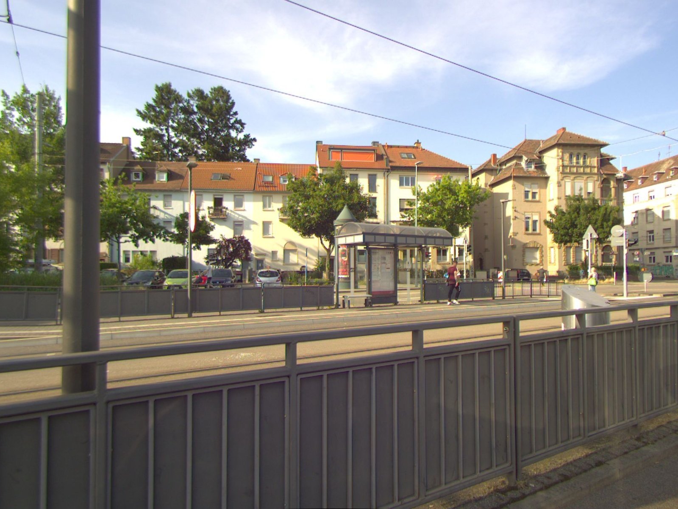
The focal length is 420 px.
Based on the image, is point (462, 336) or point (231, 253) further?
point (231, 253)

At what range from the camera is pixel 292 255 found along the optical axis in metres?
48.6

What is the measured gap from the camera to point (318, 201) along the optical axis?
1429 inches

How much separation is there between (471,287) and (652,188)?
216ft

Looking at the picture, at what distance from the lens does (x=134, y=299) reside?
1204 centimetres

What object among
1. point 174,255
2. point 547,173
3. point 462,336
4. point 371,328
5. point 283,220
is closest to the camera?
point 462,336

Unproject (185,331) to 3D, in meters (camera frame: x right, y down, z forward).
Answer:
(-3.67, 1.75, 9.92)

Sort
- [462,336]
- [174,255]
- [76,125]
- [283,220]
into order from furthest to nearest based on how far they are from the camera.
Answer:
[283,220], [174,255], [462,336], [76,125]

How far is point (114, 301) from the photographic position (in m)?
11.8

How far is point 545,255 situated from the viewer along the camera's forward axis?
51796 mm

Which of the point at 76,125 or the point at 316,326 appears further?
the point at 316,326

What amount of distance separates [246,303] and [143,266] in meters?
34.2

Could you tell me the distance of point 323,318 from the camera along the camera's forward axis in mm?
11913

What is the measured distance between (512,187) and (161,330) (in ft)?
165

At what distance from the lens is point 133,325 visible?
9.66m

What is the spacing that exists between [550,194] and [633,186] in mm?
31810

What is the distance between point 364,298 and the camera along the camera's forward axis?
15.9 m

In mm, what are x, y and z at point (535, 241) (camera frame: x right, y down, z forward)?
(24393, -1581, 51878)

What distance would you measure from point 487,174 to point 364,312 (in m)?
49.6

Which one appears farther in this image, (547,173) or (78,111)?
(547,173)

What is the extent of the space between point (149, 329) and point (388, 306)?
758cm

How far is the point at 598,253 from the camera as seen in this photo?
2081 inches

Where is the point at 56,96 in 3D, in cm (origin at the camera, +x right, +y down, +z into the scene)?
(-90, -48, 132)
